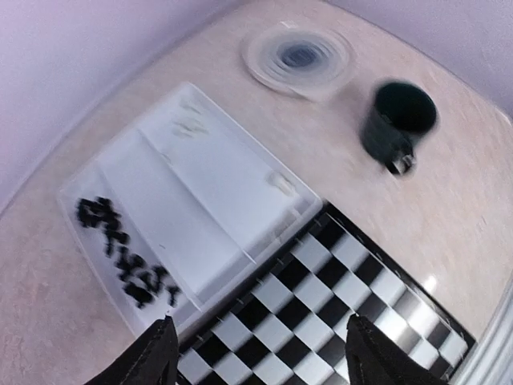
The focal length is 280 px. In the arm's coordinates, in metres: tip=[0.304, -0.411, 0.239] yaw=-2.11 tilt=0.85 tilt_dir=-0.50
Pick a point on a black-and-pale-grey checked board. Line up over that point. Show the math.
Black-and-pale-grey checked board: pixel (280, 334)
Spot straight below the gripper: (270, 313)
Error right in the picture ≈ 0.010 m
Error up in the picture ≈ -0.024 m
Picture right, in the arm's axes = (cos(yaw), sin(yaw)) = (cos(-2.11), sin(-2.11)) = (-0.513, -0.858)
Picture up, in the arm's axes = (-sin(yaw), cos(yaw)) = (0.858, -0.513)
Move = error right × picture right + error up × picture up = 0.010 × (-0.513, -0.858) + (-0.024) × (0.858, -0.513) = (-0.026, 0.004) m
Target = tip + move = (0.304, -0.411) + (-0.026, 0.004) = (0.278, -0.407) m
Distance to move = √((-0.026)² + 0.004²) = 0.026 m
Lined up before moving (within 0.02 m)? 0.026 ≥ 0.02, so no
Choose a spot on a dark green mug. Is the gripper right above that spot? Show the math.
Dark green mug: pixel (401, 116)
Spot straight below the gripper: (270, 313)
Error right in the picture ≈ 0.193 m
Error up in the picture ≈ 0.240 m
Picture right, in the arm's axes = (cos(yaw), sin(yaw)) = (cos(-2.11), sin(-2.11)) = (-0.513, -0.858)
Picture up, in the arm's axes = (-sin(yaw), cos(yaw)) = (0.858, -0.513)
Move = error right × picture right + error up × picture up = 0.193 × (-0.513, -0.858) + 0.240 × (0.858, -0.513) = (0.107, -0.289) m
Target = tip + move = (0.304, -0.411) + (0.107, -0.289) = (0.411, -0.700) m
Distance to move = √(0.107² + (-0.289)²) = 0.308 m
Lined up (within 0.02 m)? 0.308 ≥ 0.02, so no
